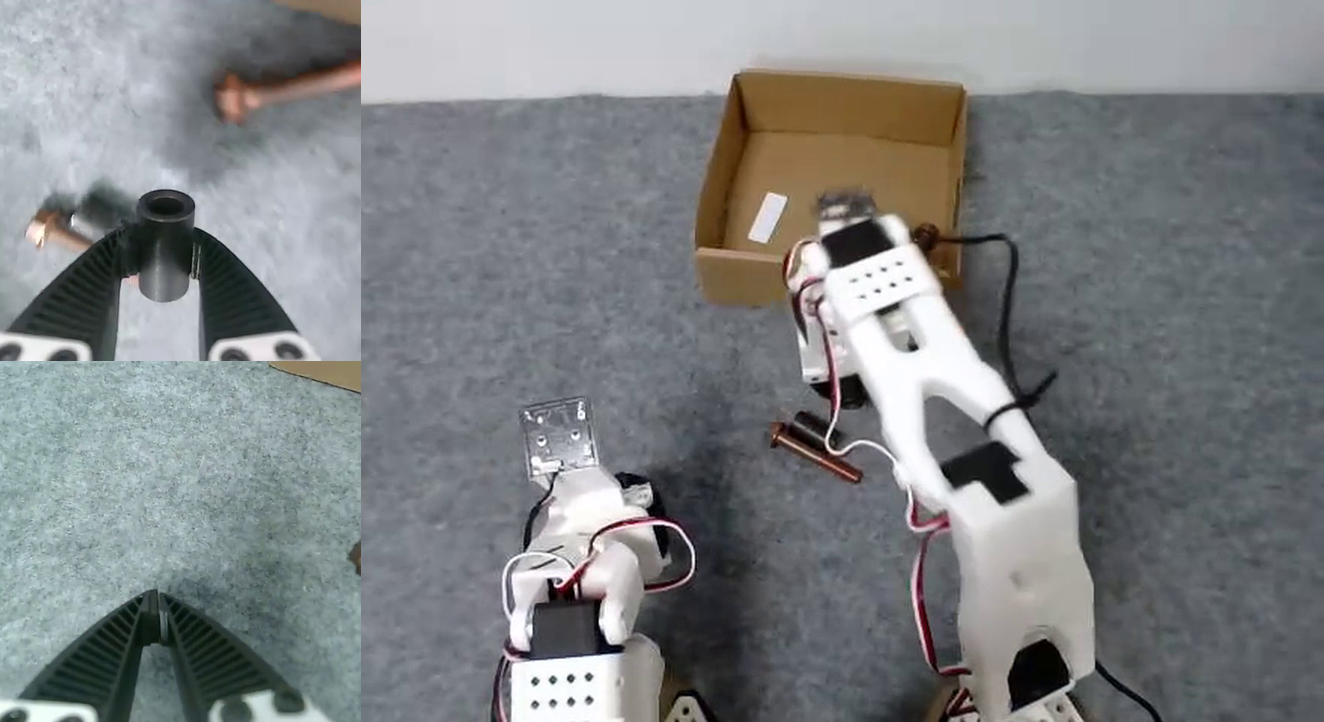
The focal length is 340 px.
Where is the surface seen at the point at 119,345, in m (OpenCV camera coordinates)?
(-0.036, 0.096, 0.201)

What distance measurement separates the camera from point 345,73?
12.1 centimetres

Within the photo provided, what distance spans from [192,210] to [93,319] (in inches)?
1.78

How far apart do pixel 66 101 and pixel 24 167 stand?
3.6cm

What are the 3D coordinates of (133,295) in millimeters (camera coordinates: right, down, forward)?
(-25, 60, 180)

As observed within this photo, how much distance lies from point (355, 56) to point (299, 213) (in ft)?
0.227

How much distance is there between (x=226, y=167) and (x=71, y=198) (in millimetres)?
70

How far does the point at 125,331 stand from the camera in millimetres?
195

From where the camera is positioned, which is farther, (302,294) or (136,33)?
(302,294)

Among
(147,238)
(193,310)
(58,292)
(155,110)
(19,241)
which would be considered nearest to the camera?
(58,292)

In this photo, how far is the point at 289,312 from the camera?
187mm

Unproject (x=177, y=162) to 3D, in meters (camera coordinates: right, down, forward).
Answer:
(-0.001, -0.008, 0.144)

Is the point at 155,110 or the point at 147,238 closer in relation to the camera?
the point at 147,238

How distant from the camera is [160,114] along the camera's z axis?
13.4cm

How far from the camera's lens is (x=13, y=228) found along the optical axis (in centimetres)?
15.8

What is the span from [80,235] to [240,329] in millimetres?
100

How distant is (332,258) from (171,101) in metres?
0.110

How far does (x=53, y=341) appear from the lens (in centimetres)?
7.5

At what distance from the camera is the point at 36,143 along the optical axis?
139 millimetres

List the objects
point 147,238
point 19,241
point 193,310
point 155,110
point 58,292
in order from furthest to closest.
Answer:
point 193,310 > point 19,241 > point 155,110 > point 147,238 > point 58,292

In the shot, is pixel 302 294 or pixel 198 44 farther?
pixel 302 294

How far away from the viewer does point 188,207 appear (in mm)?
115

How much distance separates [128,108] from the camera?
0.132 metres
